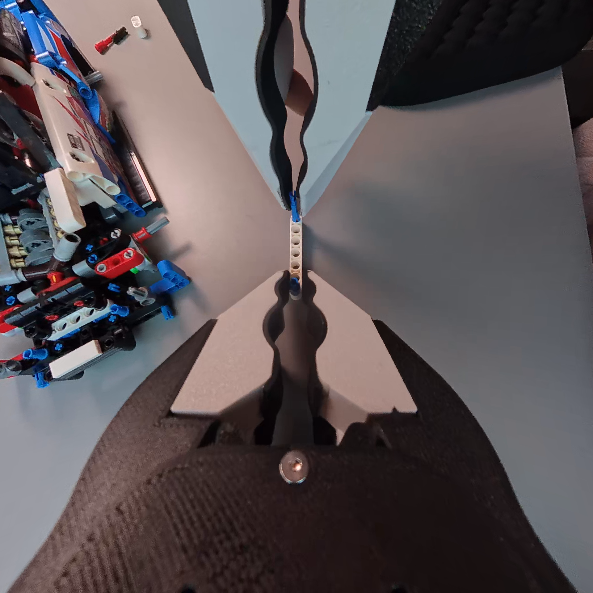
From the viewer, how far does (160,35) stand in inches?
8.89

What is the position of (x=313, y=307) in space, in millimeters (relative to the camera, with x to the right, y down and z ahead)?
(7, 5, 106)

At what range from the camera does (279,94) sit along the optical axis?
0.105m

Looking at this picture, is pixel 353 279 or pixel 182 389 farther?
pixel 353 279

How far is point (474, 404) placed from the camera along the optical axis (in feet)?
0.428

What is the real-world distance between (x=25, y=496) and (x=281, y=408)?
0.146 meters

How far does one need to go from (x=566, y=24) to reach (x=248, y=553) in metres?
0.321

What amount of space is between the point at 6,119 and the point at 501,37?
0.298 metres

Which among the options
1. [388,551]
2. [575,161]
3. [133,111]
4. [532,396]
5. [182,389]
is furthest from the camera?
[133,111]

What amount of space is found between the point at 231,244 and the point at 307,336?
79mm

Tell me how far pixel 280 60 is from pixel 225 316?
0.367ft

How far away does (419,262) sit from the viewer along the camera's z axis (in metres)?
0.153

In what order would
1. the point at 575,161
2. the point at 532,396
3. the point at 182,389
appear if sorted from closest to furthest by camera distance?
the point at 182,389 < the point at 532,396 < the point at 575,161

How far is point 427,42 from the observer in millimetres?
172

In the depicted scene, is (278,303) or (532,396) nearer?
(278,303)

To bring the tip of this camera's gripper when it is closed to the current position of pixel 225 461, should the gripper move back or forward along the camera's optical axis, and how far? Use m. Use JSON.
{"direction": "back", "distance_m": 0.102}

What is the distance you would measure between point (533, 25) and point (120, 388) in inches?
13.95

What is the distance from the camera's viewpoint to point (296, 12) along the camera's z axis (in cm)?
21.8

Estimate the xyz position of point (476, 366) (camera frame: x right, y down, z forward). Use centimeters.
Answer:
(9.8, 3.8, 13.5)

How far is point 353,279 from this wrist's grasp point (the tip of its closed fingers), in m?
0.035

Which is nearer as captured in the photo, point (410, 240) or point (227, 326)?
point (227, 326)

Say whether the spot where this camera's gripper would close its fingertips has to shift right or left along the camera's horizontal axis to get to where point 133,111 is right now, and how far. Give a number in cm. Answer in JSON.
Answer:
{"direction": "left", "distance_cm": 13.4}

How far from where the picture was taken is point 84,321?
5.43 inches

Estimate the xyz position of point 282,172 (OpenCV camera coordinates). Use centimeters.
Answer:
(-0.7, -6.1, 12.3)

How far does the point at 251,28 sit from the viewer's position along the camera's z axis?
3.06 inches

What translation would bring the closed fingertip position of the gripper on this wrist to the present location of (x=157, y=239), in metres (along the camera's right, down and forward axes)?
(-0.096, -0.025, 0.019)

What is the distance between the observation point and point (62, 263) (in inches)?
5.44
